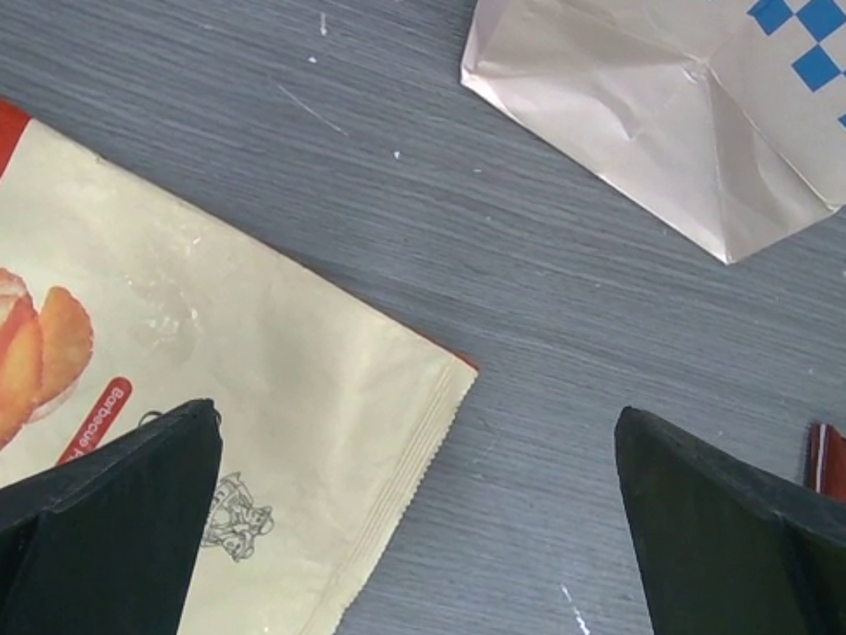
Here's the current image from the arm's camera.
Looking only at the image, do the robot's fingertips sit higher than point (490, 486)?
Yes
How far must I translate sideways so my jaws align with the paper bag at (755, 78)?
Right by 11.5 centimeters
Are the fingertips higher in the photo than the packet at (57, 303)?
No
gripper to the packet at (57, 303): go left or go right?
Left
